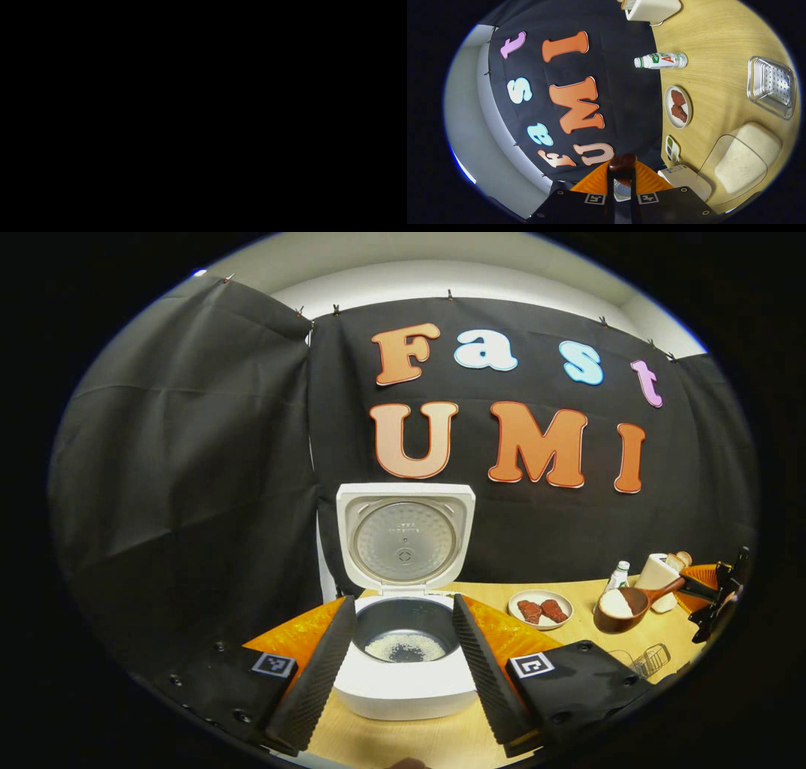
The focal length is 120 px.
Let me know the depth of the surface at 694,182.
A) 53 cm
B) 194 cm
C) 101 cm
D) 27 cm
D) 27 cm
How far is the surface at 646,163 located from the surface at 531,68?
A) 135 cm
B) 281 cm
A) 135 cm
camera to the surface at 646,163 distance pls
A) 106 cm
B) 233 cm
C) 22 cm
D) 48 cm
A) 106 cm
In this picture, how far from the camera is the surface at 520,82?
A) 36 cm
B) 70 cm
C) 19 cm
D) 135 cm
B) 70 cm
